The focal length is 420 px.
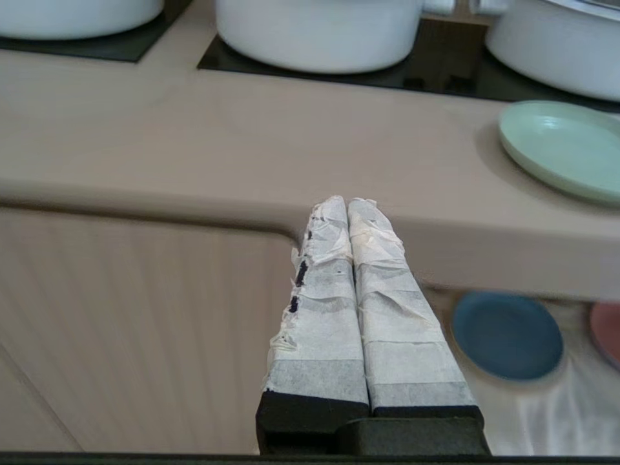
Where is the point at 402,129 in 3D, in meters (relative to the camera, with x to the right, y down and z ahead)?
(0.111, -0.123, 0.507)

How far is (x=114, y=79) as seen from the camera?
0.535 m

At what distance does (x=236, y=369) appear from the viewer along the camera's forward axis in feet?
1.845

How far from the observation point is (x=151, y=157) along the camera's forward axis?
422 millimetres

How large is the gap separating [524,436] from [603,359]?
0.201 meters

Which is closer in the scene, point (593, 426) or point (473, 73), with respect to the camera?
point (473, 73)

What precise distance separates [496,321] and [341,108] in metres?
0.512

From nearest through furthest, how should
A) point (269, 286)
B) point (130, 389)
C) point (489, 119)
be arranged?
point (269, 286), point (489, 119), point (130, 389)

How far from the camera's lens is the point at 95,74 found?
0.540 m

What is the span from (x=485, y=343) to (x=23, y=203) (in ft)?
2.360

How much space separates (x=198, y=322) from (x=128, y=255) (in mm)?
121

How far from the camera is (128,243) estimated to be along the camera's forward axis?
412mm

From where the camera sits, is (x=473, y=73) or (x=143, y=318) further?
(x=473, y=73)

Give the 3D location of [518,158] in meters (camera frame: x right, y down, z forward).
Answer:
(0.221, -0.078, 0.446)

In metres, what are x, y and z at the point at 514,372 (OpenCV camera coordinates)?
(0.345, 0.237, 0.706)

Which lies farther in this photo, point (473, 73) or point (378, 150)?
point (473, 73)

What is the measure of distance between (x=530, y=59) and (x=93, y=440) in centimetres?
96.7

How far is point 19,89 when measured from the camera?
49.9 cm

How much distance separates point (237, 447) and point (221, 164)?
0.557 metres

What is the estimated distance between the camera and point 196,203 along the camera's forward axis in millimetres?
386

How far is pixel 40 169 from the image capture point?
15.62 inches

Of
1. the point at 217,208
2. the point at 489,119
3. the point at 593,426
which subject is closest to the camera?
the point at 217,208

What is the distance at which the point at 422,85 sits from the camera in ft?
1.960
